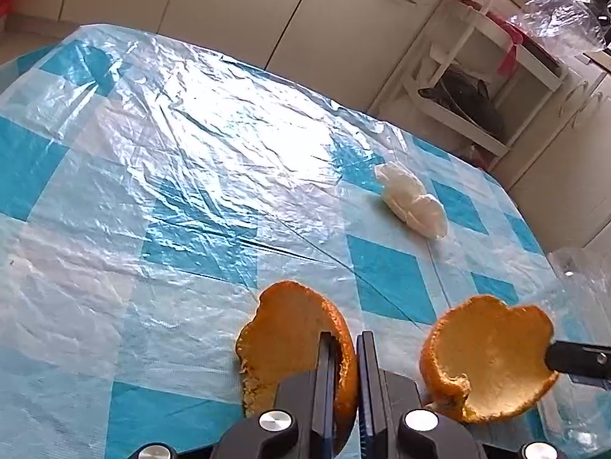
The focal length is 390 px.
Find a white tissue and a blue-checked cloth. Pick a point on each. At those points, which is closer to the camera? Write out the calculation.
White tissue: pixel (404, 195), depth: about 27.3 cm
Blue-checked cloth: pixel (56, 301), depth: about 11.3 cm
Comparison: 11.3 < 27.3
Answer: blue-checked cloth
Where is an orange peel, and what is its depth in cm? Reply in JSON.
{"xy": [482, 355], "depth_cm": 17.4}
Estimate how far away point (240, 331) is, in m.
0.151
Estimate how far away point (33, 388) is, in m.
0.089
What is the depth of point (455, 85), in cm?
104.3
